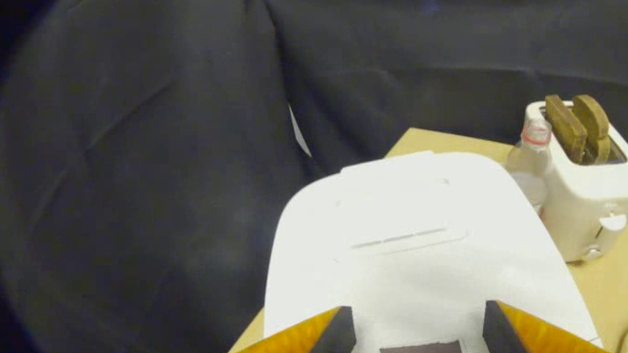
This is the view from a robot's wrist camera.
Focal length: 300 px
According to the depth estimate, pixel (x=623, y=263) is 0.228 m from the camera.
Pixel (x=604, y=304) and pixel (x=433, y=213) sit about 0.327 m from each other.
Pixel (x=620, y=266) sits 0.229 m from the camera.
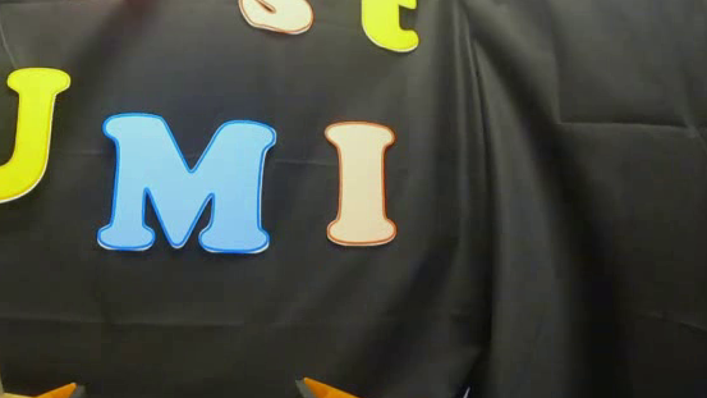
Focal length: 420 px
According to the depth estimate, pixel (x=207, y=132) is 0.744 m from the camera.
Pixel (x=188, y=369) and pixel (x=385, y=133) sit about 0.709 m from each other.
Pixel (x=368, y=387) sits 0.906 m from the camera.
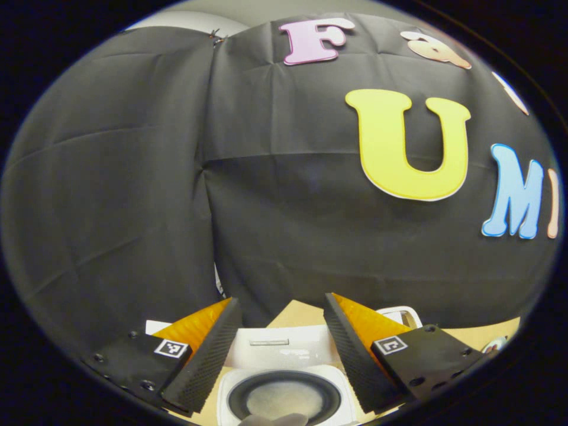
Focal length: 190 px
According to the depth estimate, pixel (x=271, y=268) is 0.667 m from the camera.
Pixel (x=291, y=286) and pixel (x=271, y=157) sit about 0.517 m from each other.
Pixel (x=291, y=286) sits 0.650 m from the camera.
